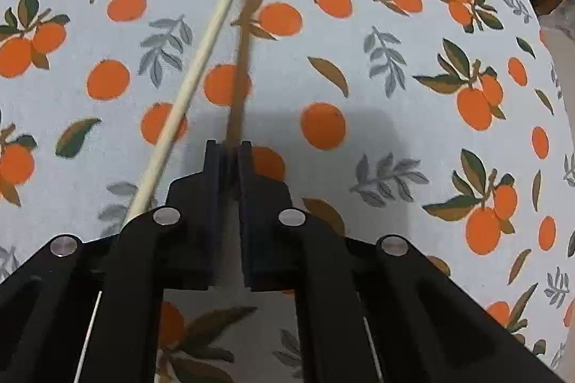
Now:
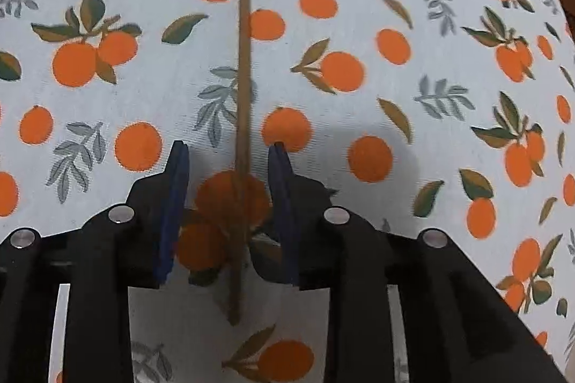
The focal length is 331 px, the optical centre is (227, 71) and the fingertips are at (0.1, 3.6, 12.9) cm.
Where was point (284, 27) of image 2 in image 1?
[185, 124]
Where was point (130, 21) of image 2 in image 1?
[24, 131]
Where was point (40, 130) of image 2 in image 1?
out of view
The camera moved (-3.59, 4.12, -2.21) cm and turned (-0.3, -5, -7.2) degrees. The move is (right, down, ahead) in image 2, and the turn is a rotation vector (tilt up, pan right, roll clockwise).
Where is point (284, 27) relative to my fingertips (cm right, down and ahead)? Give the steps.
In image 1: (185, 124)
Lens distortion: small
With the camera's turn undone = (185, 124) rotated by (0.3, 5, 7.2) degrees = (208, 118)
Shift in y = 118 − 27 = 91 px
Pixels from centre = 118 − 71 = 47 px
Depth = (focal length × move down − pixels from centre × move ahead) / shift = (331 × 4.12 − 47 × (-2.21)) / 91 = (1363.72 − (-103.87)) / 91 = 1467.59 / 91 = 16.1 cm
Right of the camera = (x − centre x) × depth / focal length = (284 − 227) × 16.1 / 331 = 2.8 cm
Down from the camera = (y − centre y) × depth / focal length = (27 − 71) × 16.1 / 331 = -2.1 cm
From the fingertips = (right, down, depth) − fingertips = (2.8, -2.1, 16.1) − (0.1, 3.6, 12.9) = (2.7, -5.7, 3.2) cm
Between the fingers? no
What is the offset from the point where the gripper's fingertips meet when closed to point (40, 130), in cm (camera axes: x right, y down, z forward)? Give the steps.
In image 1: out of view, so can't triangulate
Depth by eye ≈ 13.4 cm
Right of the camera ≈ -8.7 cm
Down from the camera ≈ 2.7 cm
From the fingertips = (right, down, depth) − fingertips = (-8.7, 2.7, 13.4) − (0.1, 3.6, 12.9) = (-8.8, -0.9, 0.5) cm
Between the fingers? no
